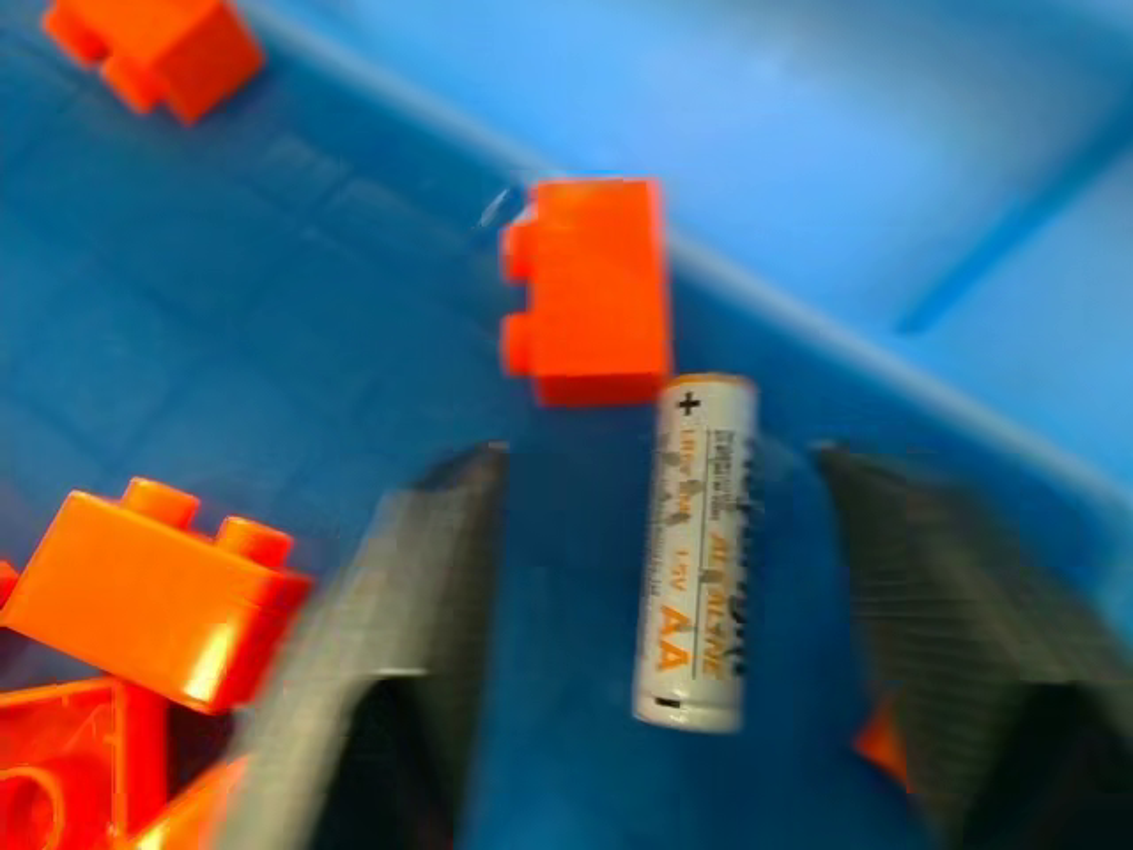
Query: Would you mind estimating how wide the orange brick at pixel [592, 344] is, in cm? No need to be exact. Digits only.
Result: 2
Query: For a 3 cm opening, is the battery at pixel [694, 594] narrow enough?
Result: yes
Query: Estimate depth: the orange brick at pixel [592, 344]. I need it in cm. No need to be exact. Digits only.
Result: 11
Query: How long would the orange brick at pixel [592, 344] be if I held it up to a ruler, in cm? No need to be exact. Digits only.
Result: 4
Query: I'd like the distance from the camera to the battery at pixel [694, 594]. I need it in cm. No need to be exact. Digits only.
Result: 10
